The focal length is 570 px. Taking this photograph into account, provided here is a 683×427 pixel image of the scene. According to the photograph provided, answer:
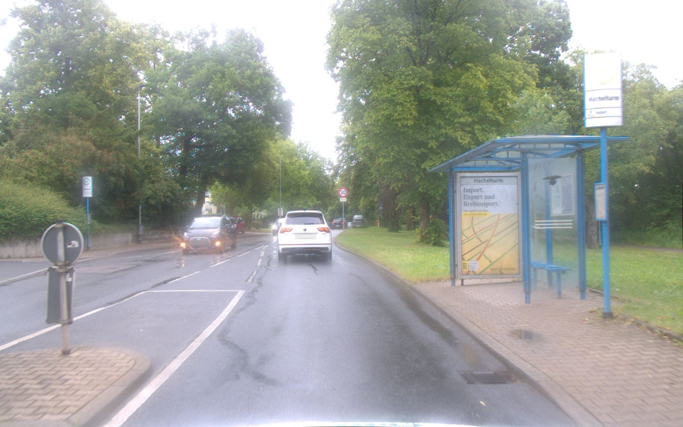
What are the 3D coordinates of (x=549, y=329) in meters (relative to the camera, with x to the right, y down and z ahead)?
(2.48, 1.39, 7.02)

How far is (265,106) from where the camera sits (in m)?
44.0

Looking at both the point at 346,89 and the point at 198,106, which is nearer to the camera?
the point at 346,89

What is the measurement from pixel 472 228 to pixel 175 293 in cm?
588

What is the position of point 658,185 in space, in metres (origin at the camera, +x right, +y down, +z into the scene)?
(25.56, -1.94, 47.19)

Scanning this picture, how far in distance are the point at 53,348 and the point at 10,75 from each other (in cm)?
3402

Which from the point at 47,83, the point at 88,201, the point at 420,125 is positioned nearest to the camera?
the point at 420,125

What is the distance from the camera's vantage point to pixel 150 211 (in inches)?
1382

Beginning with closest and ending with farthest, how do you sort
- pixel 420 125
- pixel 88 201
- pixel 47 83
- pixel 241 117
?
pixel 420 125, pixel 88 201, pixel 47 83, pixel 241 117

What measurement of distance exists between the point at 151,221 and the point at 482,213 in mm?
28705

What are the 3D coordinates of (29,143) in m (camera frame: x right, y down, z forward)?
(-15.16, -3.04, 27.44)

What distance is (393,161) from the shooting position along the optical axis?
77.7 feet

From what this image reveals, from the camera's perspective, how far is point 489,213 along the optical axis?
11398mm

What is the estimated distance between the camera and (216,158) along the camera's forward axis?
43.0 meters

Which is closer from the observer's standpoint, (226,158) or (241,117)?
(226,158)

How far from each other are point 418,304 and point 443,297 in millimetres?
458

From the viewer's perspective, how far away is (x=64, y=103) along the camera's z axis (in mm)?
30079

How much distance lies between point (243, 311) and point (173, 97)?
34001mm

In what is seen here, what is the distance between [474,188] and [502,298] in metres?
2.65

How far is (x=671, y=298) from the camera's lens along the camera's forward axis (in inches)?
325

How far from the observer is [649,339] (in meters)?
6.23

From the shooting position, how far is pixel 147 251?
27.1 m

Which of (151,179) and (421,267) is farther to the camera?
(151,179)
